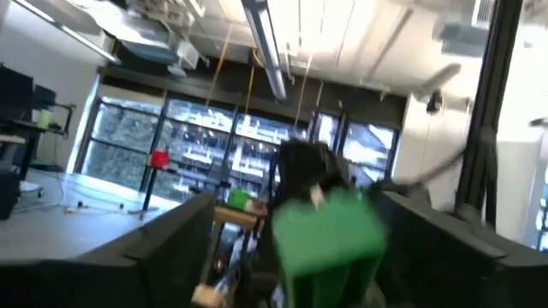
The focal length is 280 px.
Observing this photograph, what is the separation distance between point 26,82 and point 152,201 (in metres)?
2.287

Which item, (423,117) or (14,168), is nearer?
(14,168)

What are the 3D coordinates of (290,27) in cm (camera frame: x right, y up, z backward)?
(17.5, 151.6, -324.6)

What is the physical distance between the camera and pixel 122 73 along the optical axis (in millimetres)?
4947

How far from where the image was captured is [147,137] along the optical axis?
4.814m

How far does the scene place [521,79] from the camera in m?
2.817

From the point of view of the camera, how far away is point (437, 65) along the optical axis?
10.823 feet

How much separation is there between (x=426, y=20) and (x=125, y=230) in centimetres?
402.9

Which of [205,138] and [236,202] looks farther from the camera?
[205,138]

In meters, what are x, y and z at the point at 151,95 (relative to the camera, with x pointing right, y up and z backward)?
(-2.203, 1.084, -4.878)

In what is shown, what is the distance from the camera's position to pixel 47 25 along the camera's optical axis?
13.365 ft

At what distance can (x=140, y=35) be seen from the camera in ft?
13.081

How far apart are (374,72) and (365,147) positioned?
1102 mm

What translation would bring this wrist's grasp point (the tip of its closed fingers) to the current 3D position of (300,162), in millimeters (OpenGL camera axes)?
(29, 9, -321)

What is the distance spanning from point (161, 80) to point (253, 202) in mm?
3696

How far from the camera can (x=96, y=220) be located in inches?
134.49

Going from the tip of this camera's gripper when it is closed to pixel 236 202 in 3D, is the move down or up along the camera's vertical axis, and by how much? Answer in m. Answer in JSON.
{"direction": "down", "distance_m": 0.313}

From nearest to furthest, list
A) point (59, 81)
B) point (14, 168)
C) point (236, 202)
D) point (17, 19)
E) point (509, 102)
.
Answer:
1. point (236, 202)
2. point (14, 168)
3. point (509, 102)
4. point (17, 19)
5. point (59, 81)

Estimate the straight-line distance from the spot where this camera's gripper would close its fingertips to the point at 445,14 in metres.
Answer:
2.985

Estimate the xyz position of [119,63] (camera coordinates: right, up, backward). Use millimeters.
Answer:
(-2831, 1685, -4979)

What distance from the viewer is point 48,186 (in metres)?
4.125

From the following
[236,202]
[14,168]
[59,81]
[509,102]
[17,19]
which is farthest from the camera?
[59,81]

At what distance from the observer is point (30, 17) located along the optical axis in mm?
3849

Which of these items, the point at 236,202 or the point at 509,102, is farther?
the point at 509,102

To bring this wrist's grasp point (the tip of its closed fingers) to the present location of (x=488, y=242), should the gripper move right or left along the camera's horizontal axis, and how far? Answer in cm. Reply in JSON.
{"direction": "right", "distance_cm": 4.1}

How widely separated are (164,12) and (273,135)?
227.5cm

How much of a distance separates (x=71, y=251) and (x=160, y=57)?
323.9 cm
